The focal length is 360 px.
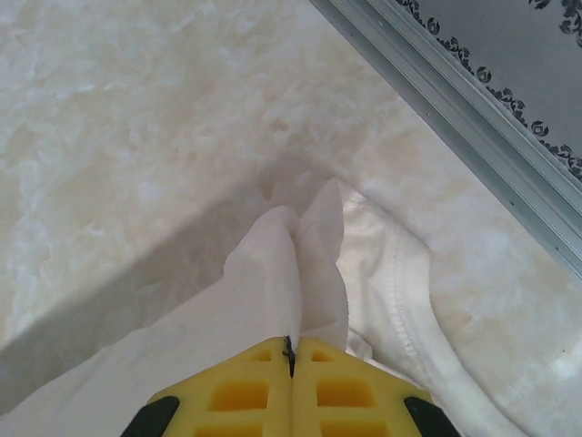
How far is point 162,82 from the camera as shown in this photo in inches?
11.03

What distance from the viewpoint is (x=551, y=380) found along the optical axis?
211 mm

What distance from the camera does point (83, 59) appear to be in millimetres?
294

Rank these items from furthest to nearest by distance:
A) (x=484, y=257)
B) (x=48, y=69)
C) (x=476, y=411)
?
(x=48, y=69)
(x=484, y=257)
(x=476, y=411)

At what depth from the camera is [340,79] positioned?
10.24 inches

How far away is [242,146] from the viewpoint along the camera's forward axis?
0.262 meters

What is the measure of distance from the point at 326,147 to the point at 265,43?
0.098 metres

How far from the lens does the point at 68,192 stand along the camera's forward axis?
27.5 centimetres

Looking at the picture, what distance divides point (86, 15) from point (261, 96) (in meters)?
0.175

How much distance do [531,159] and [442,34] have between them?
0.110m

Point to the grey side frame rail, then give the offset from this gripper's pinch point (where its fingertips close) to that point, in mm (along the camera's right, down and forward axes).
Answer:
(436, 101), offset (102, -121, 160)

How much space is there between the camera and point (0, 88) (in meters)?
0.300

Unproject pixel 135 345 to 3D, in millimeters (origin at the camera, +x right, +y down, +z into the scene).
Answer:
(-109, 86, 249)

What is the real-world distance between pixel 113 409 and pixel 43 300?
0.312 ft

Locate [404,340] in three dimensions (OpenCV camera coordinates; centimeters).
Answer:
(6.7, 7.0, 21.2)

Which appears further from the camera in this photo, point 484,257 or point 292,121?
point 292,121

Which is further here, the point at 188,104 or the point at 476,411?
the point at 188,104

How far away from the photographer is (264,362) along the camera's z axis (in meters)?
0.078
